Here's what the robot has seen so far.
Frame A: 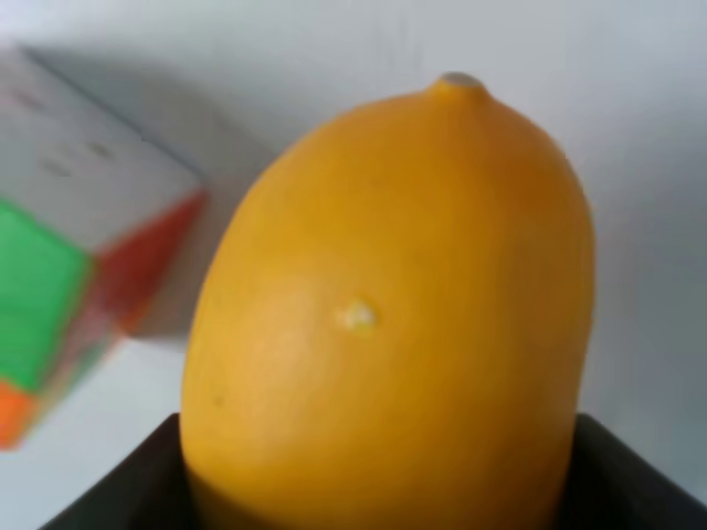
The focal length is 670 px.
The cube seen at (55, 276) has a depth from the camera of 11 cm.
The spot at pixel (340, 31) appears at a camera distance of 14 cm.
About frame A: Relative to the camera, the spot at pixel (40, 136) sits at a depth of 13 cm.
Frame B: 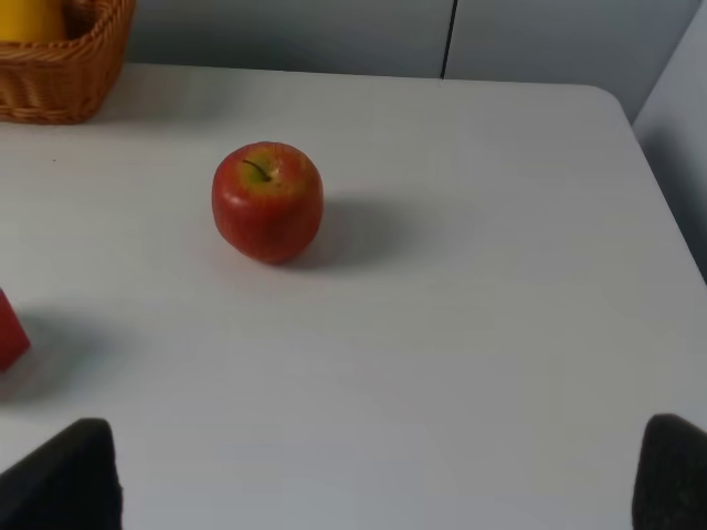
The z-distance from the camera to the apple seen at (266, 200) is 44 cm.
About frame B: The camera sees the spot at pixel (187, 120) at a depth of 59 cm.
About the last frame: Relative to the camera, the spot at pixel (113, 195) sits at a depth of 53 cm.
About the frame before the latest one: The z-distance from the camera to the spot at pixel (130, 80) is 15 cm.
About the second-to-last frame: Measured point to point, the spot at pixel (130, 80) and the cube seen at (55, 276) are 6 cm apart.
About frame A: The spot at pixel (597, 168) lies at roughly 15 cm from the camera.
